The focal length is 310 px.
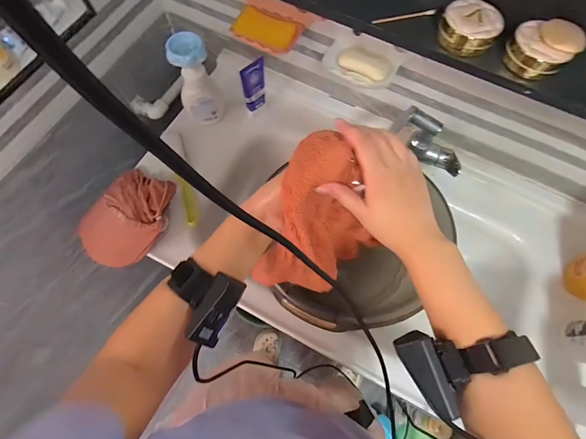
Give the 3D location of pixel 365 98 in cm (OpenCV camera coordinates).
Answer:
(16.2, -27.0, 68.7)

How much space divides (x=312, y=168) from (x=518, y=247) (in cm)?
57.4

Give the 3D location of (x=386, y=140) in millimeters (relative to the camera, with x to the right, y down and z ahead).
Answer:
(99, -83, 326)

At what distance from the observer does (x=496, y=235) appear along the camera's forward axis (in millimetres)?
666

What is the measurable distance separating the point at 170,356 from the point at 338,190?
0.793 ft

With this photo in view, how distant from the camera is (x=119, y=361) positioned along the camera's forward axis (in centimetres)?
28.9

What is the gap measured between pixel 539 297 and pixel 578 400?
17.8 centimetres

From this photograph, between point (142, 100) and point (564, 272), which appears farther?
point (142, 100)

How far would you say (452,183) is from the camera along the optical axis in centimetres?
71.4

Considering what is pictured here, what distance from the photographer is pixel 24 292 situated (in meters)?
0.839

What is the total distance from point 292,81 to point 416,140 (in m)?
0.329

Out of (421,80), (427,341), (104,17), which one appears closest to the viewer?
(427,341)

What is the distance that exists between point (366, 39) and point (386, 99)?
0.145m

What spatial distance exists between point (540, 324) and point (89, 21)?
3.476ft

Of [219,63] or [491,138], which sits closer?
[491,138]

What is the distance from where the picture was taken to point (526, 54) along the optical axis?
0.394 m

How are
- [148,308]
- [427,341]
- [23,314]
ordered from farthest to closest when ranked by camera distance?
[23,314]
[148,308]
[427,341]

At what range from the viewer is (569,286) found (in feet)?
1.971

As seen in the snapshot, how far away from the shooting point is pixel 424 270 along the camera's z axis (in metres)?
0.305

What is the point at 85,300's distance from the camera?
101.8 centimetres

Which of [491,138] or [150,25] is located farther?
[150,25]

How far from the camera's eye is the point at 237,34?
591 mm

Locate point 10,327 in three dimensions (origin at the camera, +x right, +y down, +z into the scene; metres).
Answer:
(-0.785, 0.299, 0.855)
